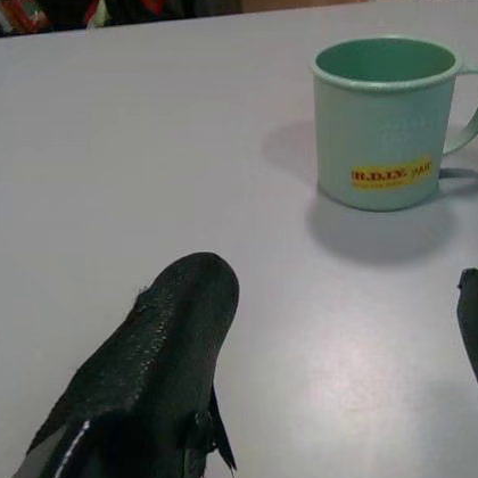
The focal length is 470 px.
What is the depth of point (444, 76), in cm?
23.9
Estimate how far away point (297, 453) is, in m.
0.18
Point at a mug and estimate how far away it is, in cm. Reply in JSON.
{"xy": [393, 118], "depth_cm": 24.3}
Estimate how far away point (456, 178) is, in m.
0.31
